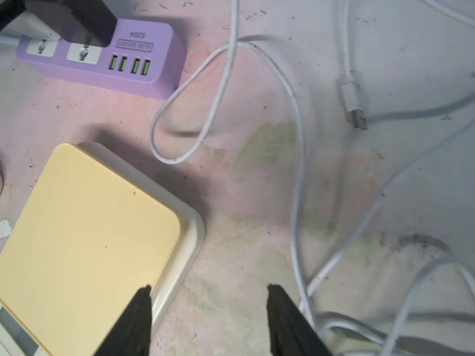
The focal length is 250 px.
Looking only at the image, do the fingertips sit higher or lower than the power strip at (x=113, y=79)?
lower
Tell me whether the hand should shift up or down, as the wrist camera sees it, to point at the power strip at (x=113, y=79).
up
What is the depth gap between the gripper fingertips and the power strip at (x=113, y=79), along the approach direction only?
roughly 6.0 inches
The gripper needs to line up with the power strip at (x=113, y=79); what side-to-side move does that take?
3.1 inches left
